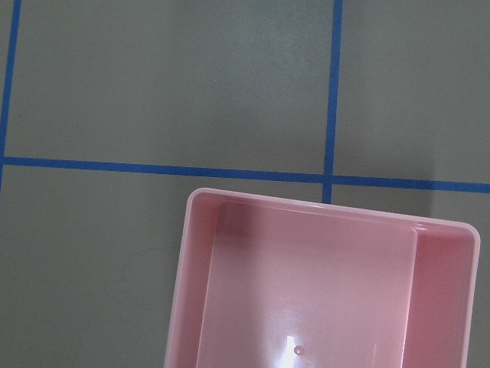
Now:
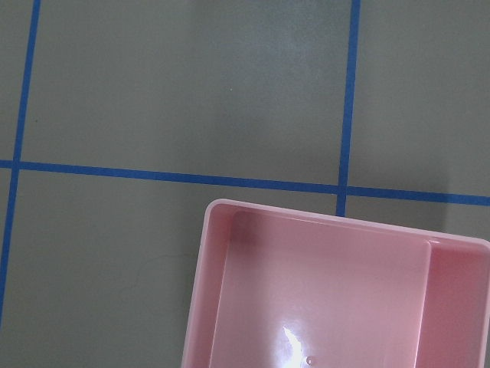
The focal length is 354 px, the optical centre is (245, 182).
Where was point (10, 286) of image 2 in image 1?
out of view
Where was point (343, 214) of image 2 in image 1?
[329, 201]
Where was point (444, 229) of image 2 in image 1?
[430, 214]
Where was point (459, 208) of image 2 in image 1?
[445, 195]
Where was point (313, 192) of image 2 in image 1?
[299, 182]
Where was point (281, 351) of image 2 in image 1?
[269, 342]
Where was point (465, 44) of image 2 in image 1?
[448, 31]
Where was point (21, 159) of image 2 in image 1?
[5, 154]
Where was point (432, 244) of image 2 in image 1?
[418, 232]
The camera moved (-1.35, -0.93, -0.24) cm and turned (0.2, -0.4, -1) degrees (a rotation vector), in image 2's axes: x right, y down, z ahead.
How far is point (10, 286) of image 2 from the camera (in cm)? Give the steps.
Same point in image 1: out of view, so can't triangulate
Depth: about 44.3 cm
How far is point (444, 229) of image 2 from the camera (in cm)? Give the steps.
Same point in image 1: (430, 214)
Lens distortion: small
With the camera's turn undone = (430, 214) rotated by (-0.2, 0.4, 1) degrees = (433, 219)
Disparity in x = 433 - 444 = -11 px
Pixels from centre = 433 - 245 = 188 px
Depth = (focal length * move right - pixels from centre * move ahead) / disparity = (354 * (-1.35) - 188 * (-0.24)) / (-11) = (-477.9 - (-45.12)) / (-11) = -432.78 / (-11) = 39.3 cm
